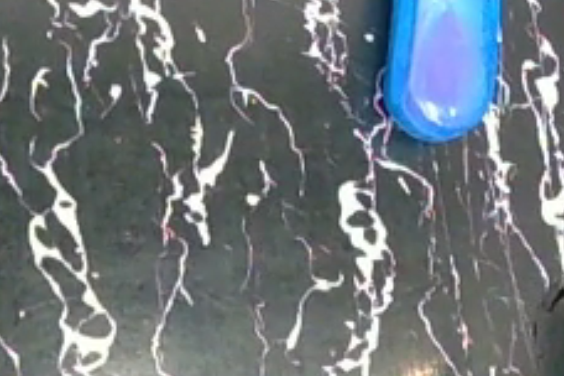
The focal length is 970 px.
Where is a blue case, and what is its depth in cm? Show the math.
Pixel: (444, 60)
Edges: (394, 6), (497, 14)
Size in the image = √((497 - 394)² + (14 - 6)²) = 103 px
True size ≈ 6.2 cm
Distance = focal length × true size / size in the image = 970 × 6.2 / 103 = 58.4 cm
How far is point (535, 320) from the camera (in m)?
0.547
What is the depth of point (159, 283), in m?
0.481
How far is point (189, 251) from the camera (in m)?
0.490
